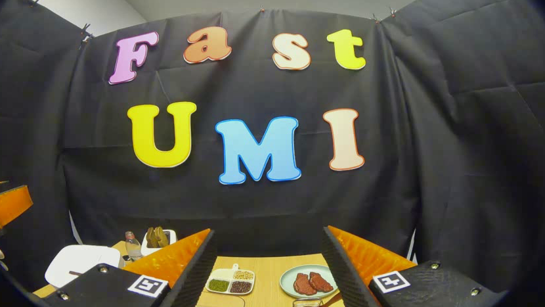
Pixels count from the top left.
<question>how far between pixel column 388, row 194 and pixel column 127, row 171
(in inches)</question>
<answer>Roughly 48.4 in.</answer>
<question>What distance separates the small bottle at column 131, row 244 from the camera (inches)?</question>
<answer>Its depth is about 20.5 in.</answer>
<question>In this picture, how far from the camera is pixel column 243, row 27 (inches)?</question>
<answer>Looks like 35.9 in.</answer>
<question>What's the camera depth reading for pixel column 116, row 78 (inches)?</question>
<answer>About 31.6 in from the camera.</answer>
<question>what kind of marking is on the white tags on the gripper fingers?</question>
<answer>They have a black-and-white square marker pattern, like a fiducial tag.</answer>
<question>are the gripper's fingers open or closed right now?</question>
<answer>The gripper is open, with a wide gap between the fingers.</answer>
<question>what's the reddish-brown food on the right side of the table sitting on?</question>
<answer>a round plate</answer>
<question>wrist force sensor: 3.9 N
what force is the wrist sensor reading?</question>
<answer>3.9 N</answer>
